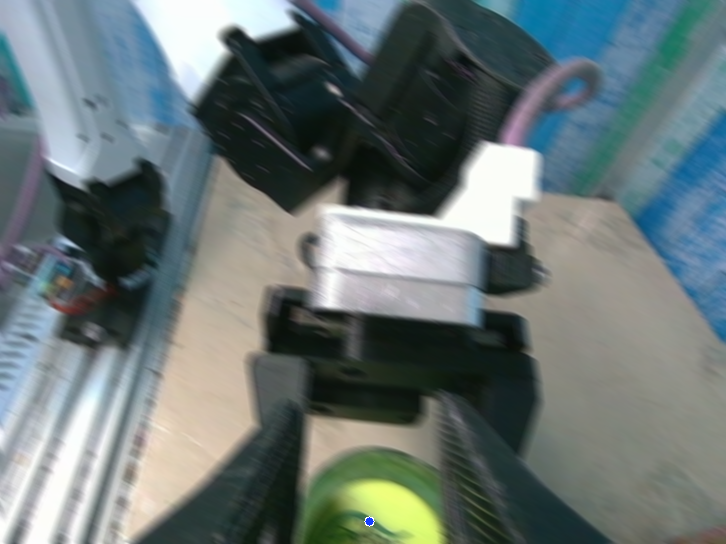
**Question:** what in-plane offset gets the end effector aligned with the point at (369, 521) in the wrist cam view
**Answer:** left: 0 mm, down: 13 mm

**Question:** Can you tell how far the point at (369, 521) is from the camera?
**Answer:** about 89 mm

